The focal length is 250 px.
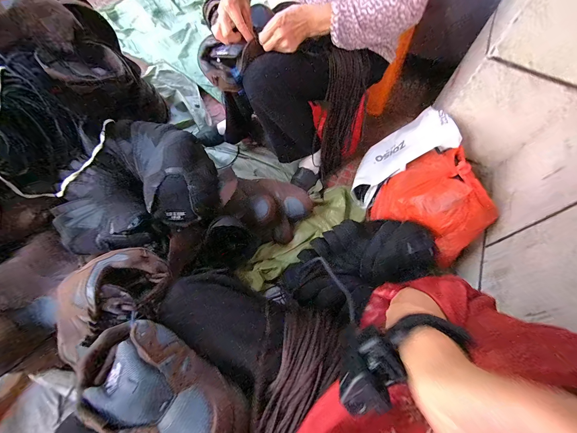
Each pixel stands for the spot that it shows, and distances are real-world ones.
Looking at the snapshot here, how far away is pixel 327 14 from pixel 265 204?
0.481m

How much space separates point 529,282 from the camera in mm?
512

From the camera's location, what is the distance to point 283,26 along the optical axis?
536 mm

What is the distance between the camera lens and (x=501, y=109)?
2.259 feet

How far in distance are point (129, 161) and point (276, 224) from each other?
1.414 feet

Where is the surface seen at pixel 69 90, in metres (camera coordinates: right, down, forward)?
(-0.532, -0.306, 0.610)

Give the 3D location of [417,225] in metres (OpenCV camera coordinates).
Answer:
(0.361, 0.026, 0.701)

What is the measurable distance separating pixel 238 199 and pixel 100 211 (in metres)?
0.324

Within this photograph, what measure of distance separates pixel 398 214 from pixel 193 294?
1.940 ft

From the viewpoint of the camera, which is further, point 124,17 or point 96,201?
point 124,17

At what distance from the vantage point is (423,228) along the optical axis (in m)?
0.701

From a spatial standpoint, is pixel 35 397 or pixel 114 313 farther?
pixel 35 397

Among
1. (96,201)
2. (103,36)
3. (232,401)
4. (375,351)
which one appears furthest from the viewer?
(103,36)

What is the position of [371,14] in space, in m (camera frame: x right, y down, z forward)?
(0.178, -0.434, 0.538)

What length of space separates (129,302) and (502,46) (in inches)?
37.47

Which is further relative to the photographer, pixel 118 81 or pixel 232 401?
pixel 118 81

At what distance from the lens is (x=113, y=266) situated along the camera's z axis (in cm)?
37.8

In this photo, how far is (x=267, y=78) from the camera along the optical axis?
66.2 cm

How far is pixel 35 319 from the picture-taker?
539 mm

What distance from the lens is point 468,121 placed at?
2.500ft

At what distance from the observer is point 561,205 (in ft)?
1.717

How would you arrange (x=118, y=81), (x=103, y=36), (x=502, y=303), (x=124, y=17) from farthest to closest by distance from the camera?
(x=124, y=17), (x=103, y=36), (x=118, y=81), (x=502, y=303)

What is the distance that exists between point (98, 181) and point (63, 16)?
0.432m
